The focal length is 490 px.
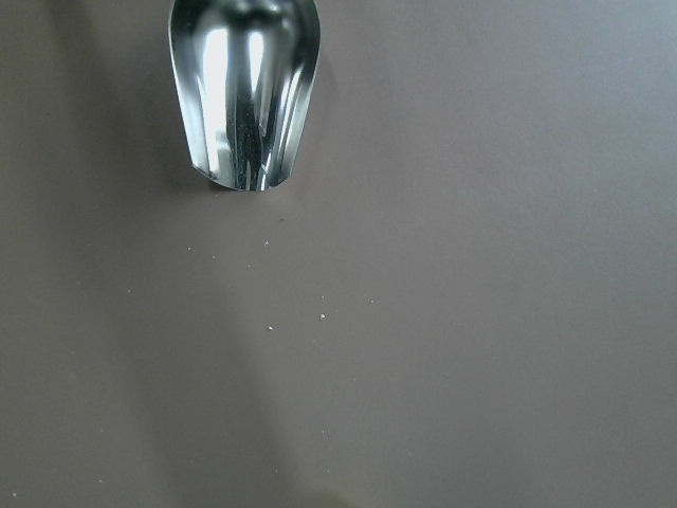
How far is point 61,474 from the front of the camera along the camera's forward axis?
0.364m

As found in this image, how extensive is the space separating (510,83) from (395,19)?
0.094 m

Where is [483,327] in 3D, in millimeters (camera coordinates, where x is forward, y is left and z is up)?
(364, -107, -56)

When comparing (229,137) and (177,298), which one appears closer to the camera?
(229,137)

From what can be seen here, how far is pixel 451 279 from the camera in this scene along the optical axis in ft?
1.185

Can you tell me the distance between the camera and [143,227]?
13.93 inches

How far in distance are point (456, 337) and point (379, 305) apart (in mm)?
62

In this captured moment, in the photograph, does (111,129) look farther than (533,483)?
No

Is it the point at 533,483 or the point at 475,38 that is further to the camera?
the point at 533,483

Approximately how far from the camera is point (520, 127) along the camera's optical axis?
355 millimetres

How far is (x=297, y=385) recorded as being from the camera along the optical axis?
36.4 centimetres

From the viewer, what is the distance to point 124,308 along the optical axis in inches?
14.07

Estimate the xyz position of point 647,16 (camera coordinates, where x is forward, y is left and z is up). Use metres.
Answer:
(0.352, -0.223, 0.171)

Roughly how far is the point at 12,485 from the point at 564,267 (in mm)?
443

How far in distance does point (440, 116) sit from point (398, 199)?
0.066 m

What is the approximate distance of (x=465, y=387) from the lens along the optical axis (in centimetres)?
36.7

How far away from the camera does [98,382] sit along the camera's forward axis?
0.360 meters

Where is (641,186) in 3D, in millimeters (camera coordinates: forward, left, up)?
(360, -222, 48)

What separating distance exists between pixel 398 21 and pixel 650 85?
0.622 ft

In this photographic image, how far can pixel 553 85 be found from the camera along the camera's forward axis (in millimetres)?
353

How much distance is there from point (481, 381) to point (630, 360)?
114 millimetres
